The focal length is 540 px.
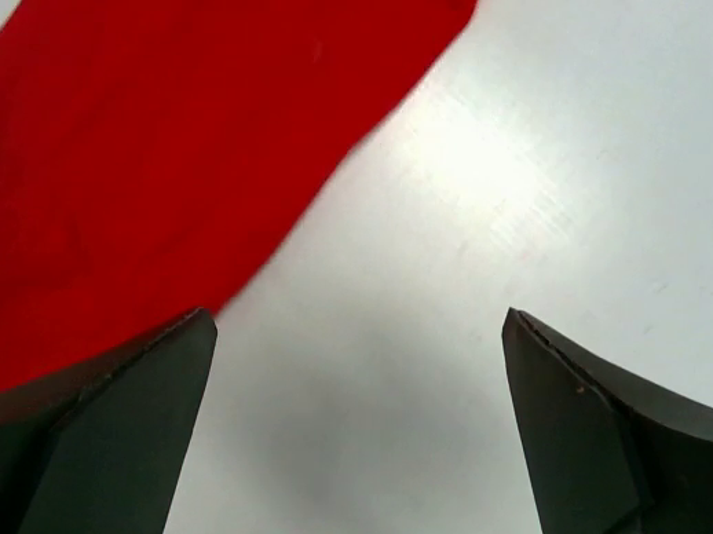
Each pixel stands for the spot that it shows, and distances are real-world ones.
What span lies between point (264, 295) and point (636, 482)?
0.245m

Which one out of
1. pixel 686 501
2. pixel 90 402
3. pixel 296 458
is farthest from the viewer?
pixel 296 458

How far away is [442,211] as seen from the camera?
11.27 inches

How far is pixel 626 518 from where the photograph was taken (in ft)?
0.247

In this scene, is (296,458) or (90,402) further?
(296,458)

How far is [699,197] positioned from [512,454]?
0.551 feet

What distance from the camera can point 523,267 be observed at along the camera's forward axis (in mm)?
283

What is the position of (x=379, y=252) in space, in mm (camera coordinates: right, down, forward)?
(12, -8, 291)

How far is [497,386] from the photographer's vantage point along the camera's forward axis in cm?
28.8

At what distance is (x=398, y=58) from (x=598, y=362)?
221 mm

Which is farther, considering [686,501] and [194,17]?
[194,17]

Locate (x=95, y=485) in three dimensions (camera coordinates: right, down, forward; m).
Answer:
(-0.043, 0.036, 0.090)

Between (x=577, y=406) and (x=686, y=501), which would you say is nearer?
(x=686, y=501)

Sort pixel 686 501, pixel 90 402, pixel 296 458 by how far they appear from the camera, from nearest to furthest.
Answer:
pixel 686 501
pixel 90 402
pixel 296 458

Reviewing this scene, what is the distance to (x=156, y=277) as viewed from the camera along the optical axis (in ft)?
0.989

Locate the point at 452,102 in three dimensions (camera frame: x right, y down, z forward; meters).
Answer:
(0.051, -0.087, 0.282)

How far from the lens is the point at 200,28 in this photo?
29.1 cm

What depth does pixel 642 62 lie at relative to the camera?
10.64 inches

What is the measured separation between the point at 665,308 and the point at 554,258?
64mm

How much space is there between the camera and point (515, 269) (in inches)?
11.16

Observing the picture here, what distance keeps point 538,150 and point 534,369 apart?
7.43 inches

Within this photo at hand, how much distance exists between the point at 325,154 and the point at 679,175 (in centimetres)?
18.5

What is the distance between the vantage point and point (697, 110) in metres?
0.268
